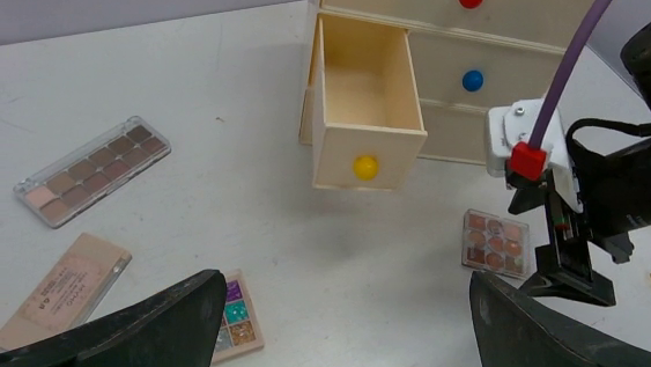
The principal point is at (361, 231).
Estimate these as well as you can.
Q1. If the gripper had to move its fingertip point to the flat peach pack, what x, y, z displacement in millimeters along the camera axes (x right, y down, z forward) would that be?
A1. (-230, 31, 206)

